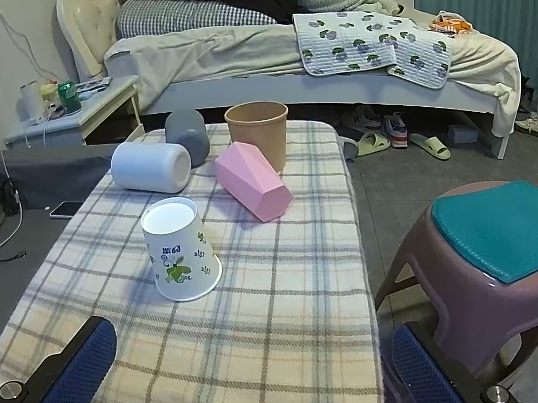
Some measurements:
- Width across the white cup at (188, 270), please. Answer in a sentence.
- The width of the white cup at (188, 270) is 5.6 centimeters.
- How long does the white cup at (188, 270) measure from end to end? Answer in a sentence.
- The span of the white cup at (188, 270) along its longest direction is 9.8 centimeters.
- What is the distance between the tan cup at (256, 124) and the plaid cloth at (242, 396), measured point to point? Answer in a sentence.
- The 3D distance between the tan cup at (256, 124) and the plaid cloth at (242, 396) comes to 32.0 centimeters.
- which one closer to camera, the phone at (59, 211) or the tan cup at (256, 124)? Answer in a sentence.
- Of the phone at (59, 211) and the tan cup at (256, 124), the one in front from the camera's view is the tan cup.
